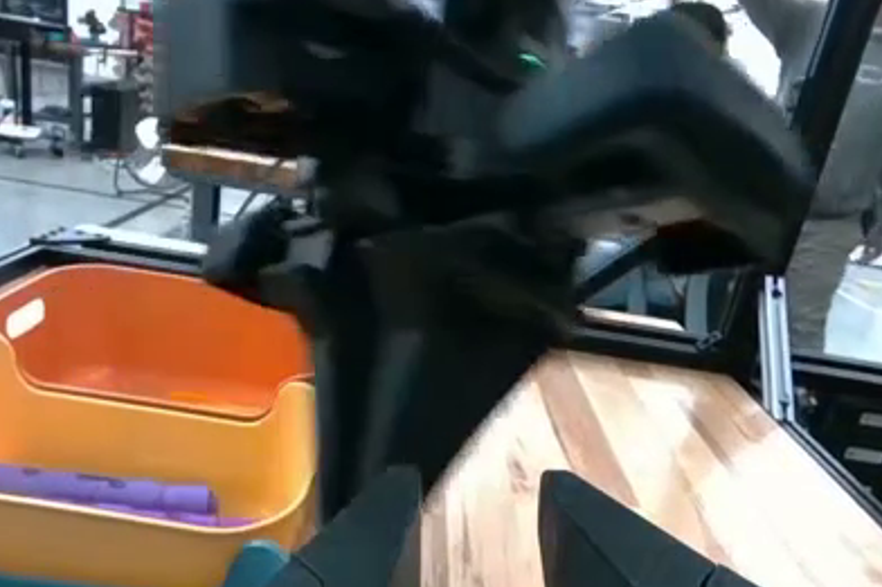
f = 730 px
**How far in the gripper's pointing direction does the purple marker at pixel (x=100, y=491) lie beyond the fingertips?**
220 mm

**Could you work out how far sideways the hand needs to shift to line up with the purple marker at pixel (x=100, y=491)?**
left 173 mm

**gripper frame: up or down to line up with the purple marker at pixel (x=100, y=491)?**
down

